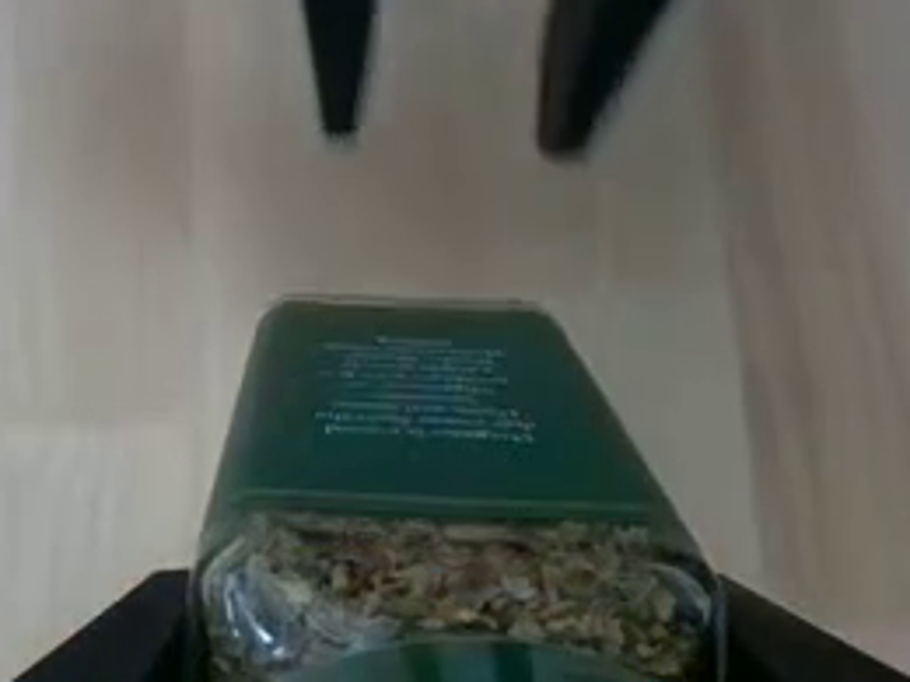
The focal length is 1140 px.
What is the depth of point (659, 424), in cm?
19.5
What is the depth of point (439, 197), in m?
0.201
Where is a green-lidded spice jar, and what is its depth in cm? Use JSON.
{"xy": [442, 508], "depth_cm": 9.1}
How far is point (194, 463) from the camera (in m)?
0.192
